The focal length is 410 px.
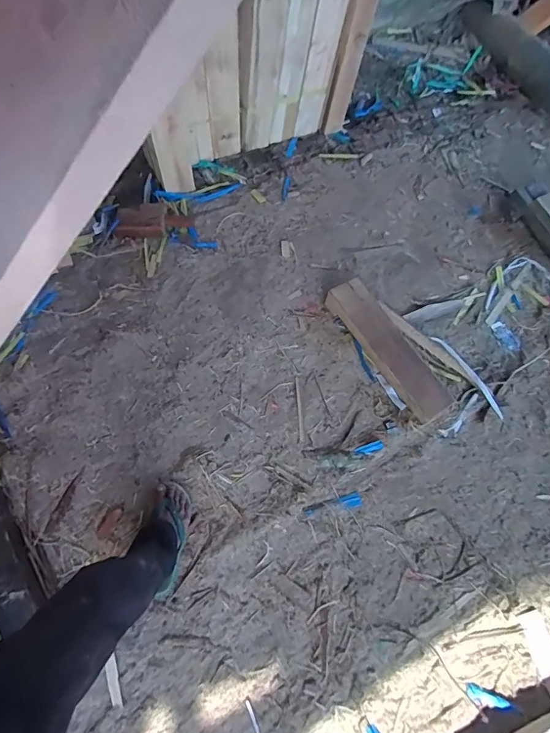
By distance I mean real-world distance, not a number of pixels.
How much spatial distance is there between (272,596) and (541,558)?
2.572ft

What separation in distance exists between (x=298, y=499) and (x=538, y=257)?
4.428 feet

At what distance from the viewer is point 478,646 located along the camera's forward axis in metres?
1.128

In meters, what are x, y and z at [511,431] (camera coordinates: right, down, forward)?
(0.773, 0.211, 1.337)

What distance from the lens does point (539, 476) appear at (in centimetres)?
128.9

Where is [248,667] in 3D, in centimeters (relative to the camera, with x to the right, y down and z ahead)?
(-6.6, 75.4, 106.7)

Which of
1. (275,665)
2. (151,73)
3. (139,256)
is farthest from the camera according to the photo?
(139,256)

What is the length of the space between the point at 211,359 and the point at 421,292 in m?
0.843

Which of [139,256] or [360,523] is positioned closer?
[360,523]

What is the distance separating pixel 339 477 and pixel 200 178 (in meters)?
1.342

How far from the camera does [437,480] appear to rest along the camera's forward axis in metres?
1.273

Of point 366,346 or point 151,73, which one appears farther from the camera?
point 366,346

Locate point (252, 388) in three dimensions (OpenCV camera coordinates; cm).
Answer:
(-7.4, 7.1, 139.1)

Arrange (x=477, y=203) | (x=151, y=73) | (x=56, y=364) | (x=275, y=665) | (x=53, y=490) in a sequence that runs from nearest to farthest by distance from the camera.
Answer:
(x=151, y=73) < (x=275, y=665) < (x=53, y=490) < (x=56, y=364) < (x=477, y=203)

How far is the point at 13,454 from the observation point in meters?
1.197

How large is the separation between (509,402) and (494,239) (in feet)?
2.349

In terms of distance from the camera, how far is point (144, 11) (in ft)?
0.539

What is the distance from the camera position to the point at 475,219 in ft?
5.614

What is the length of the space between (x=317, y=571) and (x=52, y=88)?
1.226m

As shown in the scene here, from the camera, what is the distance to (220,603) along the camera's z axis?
1.120 m

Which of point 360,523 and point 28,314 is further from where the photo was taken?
point 28,314

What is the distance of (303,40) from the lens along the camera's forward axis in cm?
149.3

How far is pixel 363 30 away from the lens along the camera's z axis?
1511 mm
